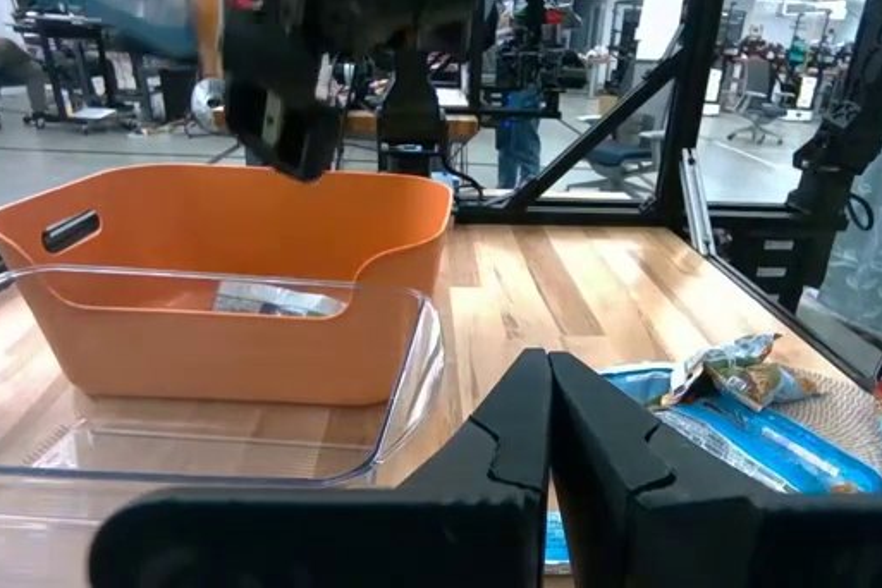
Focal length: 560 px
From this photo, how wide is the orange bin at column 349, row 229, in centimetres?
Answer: Somewhere near 24.5 centimetres.
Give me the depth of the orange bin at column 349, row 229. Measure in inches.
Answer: Somewhere near 20.1 inches.
